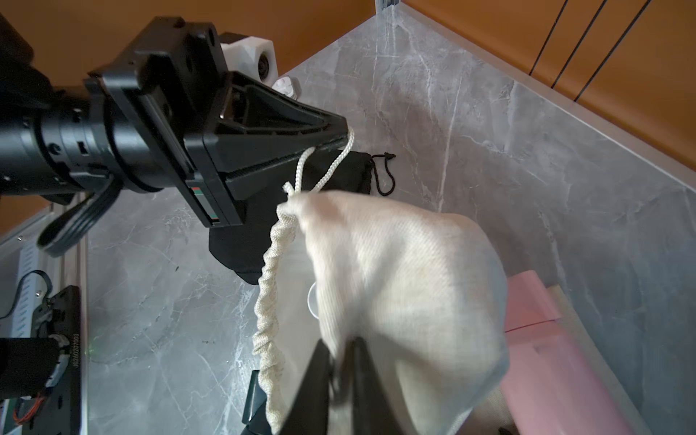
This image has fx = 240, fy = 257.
Question: displacement to the pink hair dryer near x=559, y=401, fingertip origin, gripper axes
Answer: The pink hair dryer is 14.5 centimeters to the right, 9.0 centimeters down and 3.2 centimeters forward.

